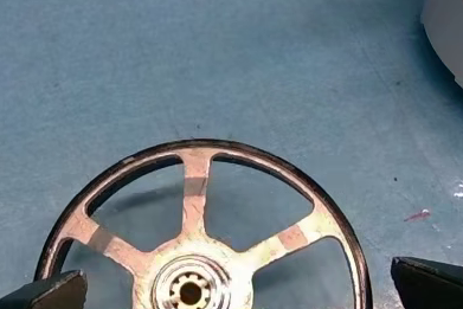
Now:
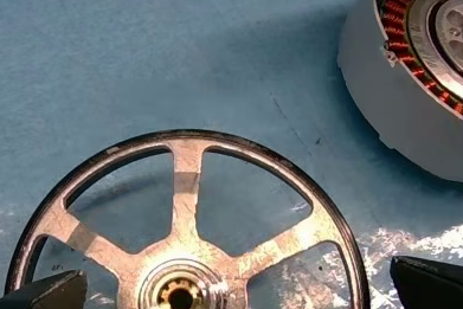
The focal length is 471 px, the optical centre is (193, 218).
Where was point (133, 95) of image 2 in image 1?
[244, 33]
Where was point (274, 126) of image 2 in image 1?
[360, 68]
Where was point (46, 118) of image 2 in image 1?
[175, 43]
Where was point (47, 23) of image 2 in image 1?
out of view
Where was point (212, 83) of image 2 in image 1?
[310, 30]
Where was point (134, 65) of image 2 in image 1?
[246, 11]
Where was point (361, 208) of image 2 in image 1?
[434, 140]
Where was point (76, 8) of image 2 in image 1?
out of view
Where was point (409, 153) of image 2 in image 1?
out of view
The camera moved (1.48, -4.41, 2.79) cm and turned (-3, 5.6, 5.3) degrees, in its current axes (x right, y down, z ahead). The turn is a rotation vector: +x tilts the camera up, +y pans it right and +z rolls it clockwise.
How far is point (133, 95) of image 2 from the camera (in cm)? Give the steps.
Match in image 1: (244, 33)
Lens distortion: small
With the camera's turn undone = (244, 33) rotated by (3, -5.6, -5.3) degrees = (180, 3)
Shift in y = 3 - 95 = -92 px
Pixels from centre = 3 - 218 = -215 px
Depth = (focal length * move down - pixels from centre * move ahead) / shift = (471 * (-4.41) - (-215) * 2.79) / (-92) = (-2077.11 - (-599.85)) / (-92) = -1477.26 / (-92) = 16.1 cm
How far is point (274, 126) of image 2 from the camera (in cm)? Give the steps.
Match in image 1: (360, 68)
Lens distortion: small
With the camera's turn undone = (360, 68) rotated by (3, -5.6, -5.3) degrees = (297, 32)
Shift in y = 32 - 126 = -94 px
Pixels from centre = 32 - 218 = -186 px
Depth = (focal length * move down - pixels from centre * move ahead) / shift = (471 * (-4.41) - (-186) * 2.79) / (-94) = (-2077.11 - (-518.94)) / (-94) = -1558.17 / (-94) = 16.6 cm
